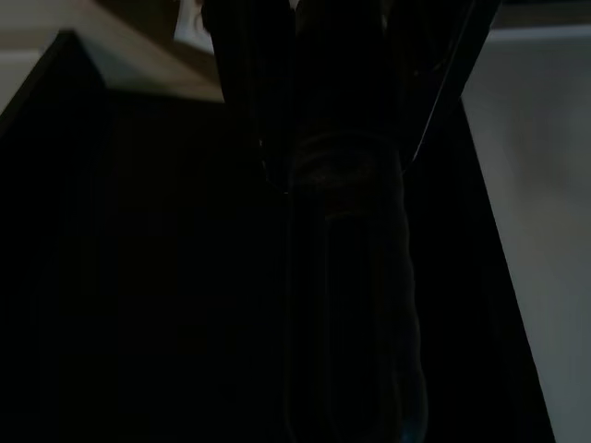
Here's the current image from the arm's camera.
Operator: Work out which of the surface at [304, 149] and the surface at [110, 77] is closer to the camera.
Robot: The surface at [304, 149]
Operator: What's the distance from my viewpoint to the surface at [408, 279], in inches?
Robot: 2.4 inches
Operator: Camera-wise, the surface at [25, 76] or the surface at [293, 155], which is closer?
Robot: The surface at [293, 155]
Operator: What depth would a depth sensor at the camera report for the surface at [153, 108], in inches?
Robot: 32.8 inches
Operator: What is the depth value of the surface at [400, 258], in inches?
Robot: 2.4 inches
